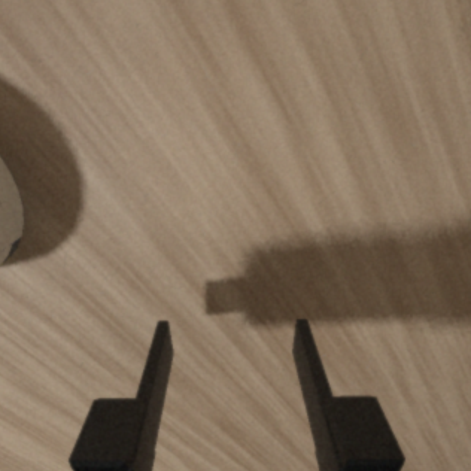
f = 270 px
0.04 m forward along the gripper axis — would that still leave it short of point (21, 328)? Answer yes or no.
no
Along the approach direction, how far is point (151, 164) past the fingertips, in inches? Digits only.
1.0
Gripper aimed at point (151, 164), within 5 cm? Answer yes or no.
no
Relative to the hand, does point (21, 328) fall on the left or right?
left
